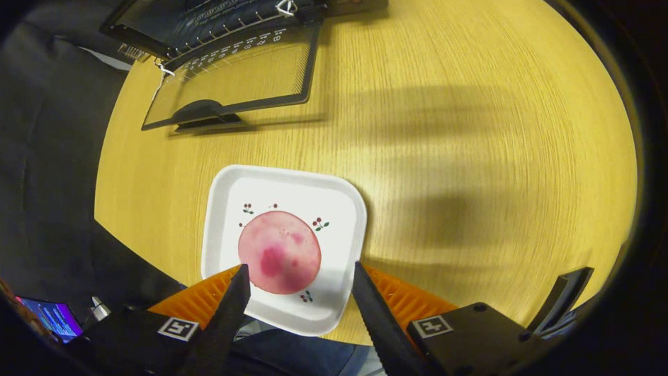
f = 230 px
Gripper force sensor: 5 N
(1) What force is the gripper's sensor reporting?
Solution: 5 N
(2) Work out how far the white square plate at pixel column 341, row 213 is from the camera's viewpoint. Measure in centimeters. Round it. Answer in a sentence.
Solution: From the viewpoint of this photo, the white square plate at pixel column 341, row 213 is 18 centimeters away.
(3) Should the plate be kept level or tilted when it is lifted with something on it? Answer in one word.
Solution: Level
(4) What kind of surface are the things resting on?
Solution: They are resting on a table with a light wood-grain top.
(5) How far from the camera would you say the point at column 426, row 147 is? Measure in centimeters. Round it. Answer in a sentence.
Solution: The point at column 426, row 147 is at a depth of 17 centimeters.
(6) Estimate how far from the lens the point at column 382, row 169 is. Measure in centimeters. Round it. Answer in a sentence.
Solution: Seen from the camera, the point at column 382, row 169 lies at a depth of 18 centimeters.
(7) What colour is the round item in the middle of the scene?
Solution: The round item is pink with darker reddish patches.
